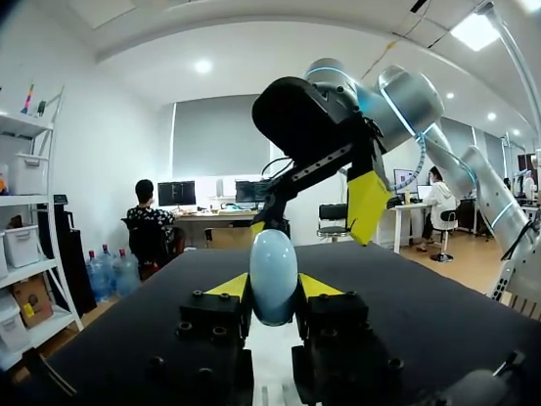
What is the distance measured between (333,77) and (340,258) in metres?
0.47

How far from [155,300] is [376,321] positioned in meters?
0.39

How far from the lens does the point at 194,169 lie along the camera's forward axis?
111.73 inches

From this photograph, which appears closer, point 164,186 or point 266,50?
point 266,50

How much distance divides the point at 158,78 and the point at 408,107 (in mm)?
2779

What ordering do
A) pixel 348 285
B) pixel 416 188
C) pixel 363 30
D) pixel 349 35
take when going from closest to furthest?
pixel 348 285 → pixel 363 30 → pixel 349 35 → pixel 416 188

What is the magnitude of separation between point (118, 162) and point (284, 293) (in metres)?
2.67

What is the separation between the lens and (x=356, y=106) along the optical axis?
0.761 ft

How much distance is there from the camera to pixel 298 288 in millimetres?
103

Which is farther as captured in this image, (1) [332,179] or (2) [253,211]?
(1) [332,179]

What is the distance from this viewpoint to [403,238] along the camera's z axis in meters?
2.73

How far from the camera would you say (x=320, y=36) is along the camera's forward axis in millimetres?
1473

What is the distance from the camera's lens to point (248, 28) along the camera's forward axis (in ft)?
4.49

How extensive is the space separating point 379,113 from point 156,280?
56.8 centimetres

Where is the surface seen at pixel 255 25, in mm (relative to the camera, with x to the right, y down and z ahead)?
(-138, -1574, 1329)

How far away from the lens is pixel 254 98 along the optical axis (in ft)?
9.38

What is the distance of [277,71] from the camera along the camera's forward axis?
2.21 m

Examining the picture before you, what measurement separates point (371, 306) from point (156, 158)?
3.30 meters

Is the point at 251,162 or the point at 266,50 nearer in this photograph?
the point at 266,50

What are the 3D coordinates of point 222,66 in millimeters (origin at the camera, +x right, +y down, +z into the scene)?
(-570, -1602, 1987)

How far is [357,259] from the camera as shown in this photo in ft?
1.72

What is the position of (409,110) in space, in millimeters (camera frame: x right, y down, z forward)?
(209, -138, 235)

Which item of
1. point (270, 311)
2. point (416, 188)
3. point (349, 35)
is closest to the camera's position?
point (270, 311)
